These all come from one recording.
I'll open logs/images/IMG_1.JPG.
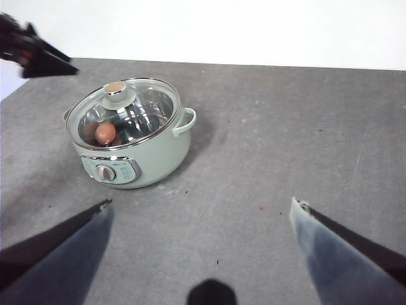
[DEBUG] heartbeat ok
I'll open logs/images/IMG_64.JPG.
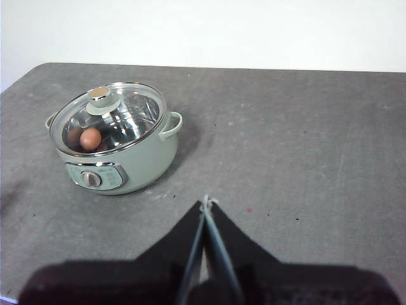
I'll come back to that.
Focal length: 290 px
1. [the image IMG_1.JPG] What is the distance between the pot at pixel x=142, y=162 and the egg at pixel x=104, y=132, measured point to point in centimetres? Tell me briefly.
About 15.1 cm.
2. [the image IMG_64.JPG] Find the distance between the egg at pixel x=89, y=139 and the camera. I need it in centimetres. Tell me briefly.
Looks like 62.8 cm.
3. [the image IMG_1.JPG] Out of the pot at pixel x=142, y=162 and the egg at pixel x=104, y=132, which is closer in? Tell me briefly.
The pot is in front.
